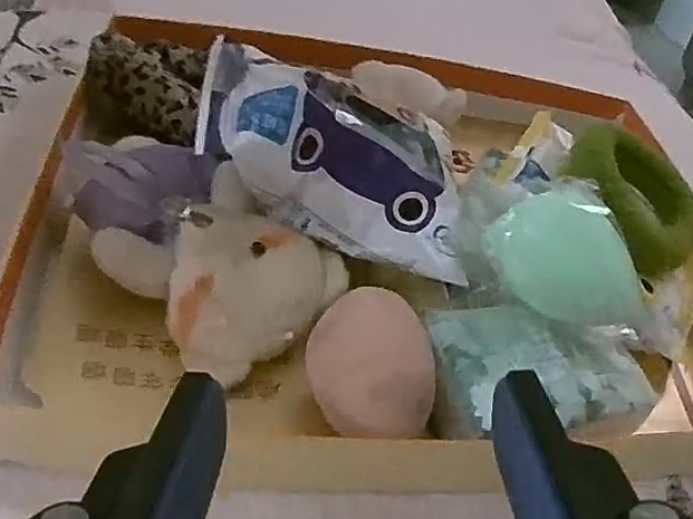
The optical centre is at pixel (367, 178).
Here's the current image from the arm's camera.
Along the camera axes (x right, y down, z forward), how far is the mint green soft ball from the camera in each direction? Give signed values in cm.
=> (6.1, 1.4, 22.0)
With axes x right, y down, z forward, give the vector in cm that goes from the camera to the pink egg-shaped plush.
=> (0.2, 4.2, 19.9)
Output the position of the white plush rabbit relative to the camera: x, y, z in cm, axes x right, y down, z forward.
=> (-3.8, 2.3, 20.6)
